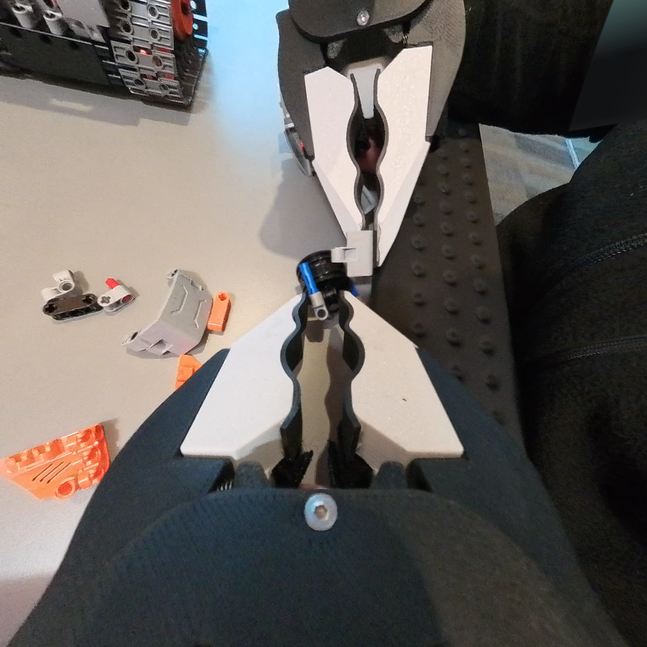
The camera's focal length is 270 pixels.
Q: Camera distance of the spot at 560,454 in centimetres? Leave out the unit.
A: 13.6
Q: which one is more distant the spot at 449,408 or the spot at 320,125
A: spot at 320,125
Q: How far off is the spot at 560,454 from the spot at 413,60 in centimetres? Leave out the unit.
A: 20.5
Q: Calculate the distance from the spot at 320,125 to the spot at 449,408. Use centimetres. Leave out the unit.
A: 14.9
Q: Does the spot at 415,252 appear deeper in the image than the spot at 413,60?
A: yes
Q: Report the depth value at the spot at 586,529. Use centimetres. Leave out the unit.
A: 12.9
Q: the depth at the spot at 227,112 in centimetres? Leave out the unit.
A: 23.1
